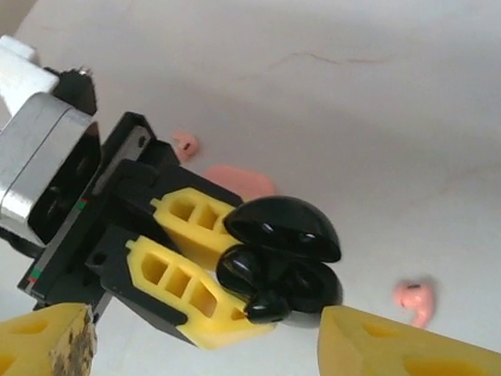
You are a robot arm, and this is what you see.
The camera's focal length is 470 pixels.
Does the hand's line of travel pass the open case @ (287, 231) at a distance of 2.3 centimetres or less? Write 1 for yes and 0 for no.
0
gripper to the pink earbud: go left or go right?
right
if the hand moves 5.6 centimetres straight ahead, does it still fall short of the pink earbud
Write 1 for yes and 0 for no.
1
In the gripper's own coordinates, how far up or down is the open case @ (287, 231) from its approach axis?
down by 2.6 centimetres
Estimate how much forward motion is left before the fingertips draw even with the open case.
7.0 centimetres
